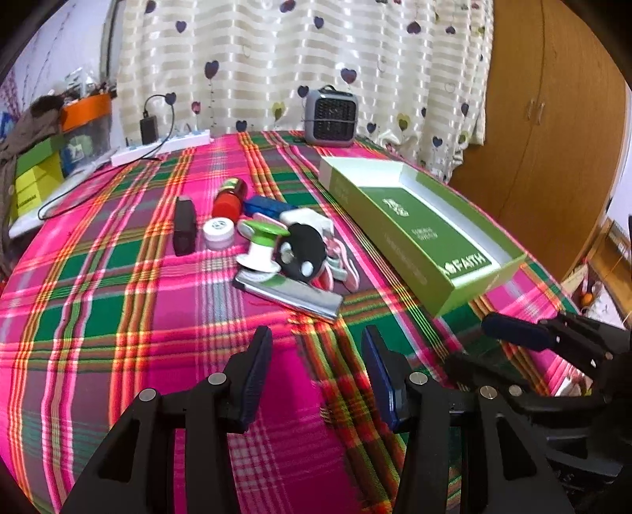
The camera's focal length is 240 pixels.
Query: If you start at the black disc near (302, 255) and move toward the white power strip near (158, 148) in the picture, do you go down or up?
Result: up
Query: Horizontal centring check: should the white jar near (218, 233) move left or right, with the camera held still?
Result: right
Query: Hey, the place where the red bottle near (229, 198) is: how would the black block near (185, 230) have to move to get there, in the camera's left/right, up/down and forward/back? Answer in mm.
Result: 25 mm right; 35 mm up; 36 mm forward
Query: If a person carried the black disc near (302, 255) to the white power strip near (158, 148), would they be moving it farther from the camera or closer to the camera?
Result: farther
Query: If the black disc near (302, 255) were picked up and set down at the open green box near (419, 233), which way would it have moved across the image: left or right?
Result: right
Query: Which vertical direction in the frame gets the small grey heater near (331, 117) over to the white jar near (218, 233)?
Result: down
